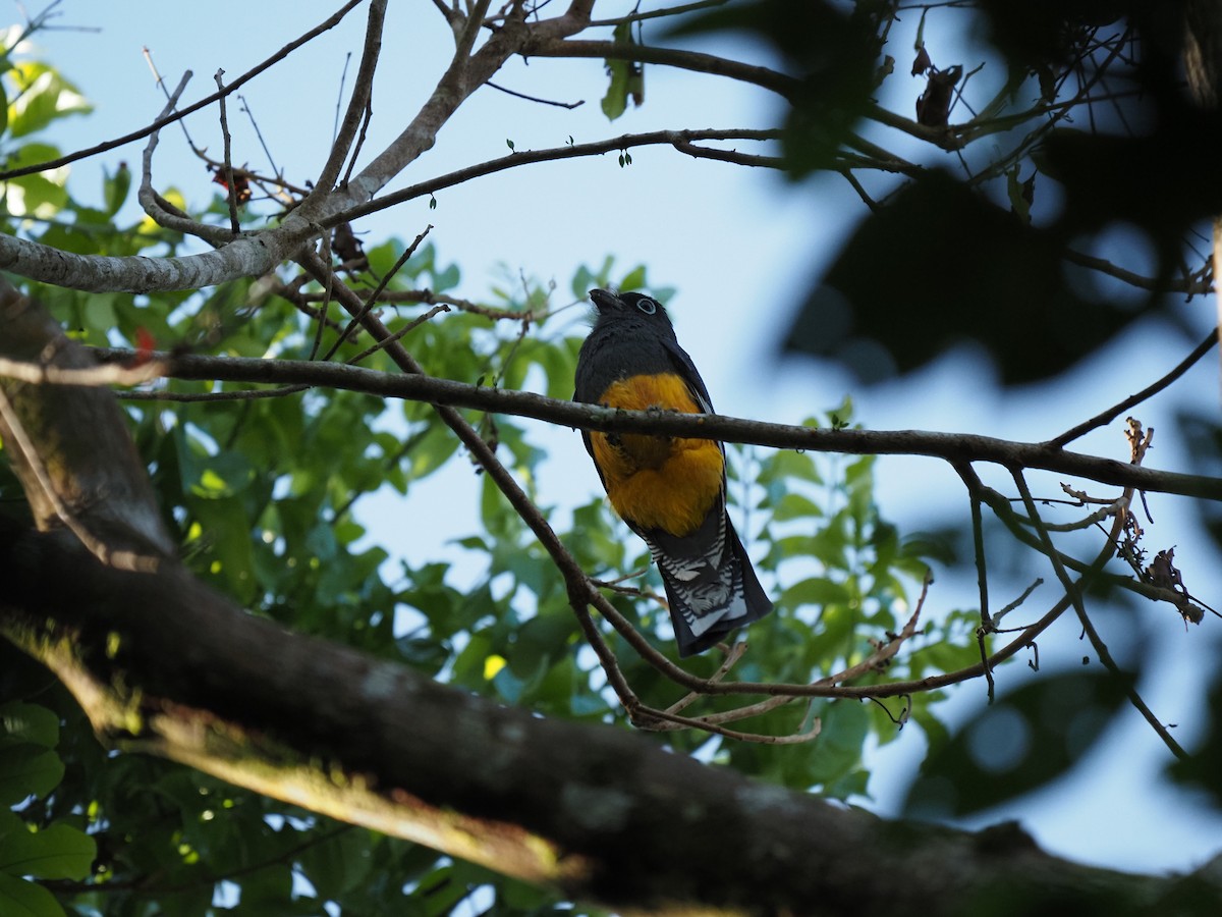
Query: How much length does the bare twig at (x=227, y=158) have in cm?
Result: Around 11.0 centimeters.
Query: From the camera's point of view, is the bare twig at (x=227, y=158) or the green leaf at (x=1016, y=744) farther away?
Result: The bare twig.
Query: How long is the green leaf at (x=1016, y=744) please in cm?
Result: Around 9.6 centimeters.
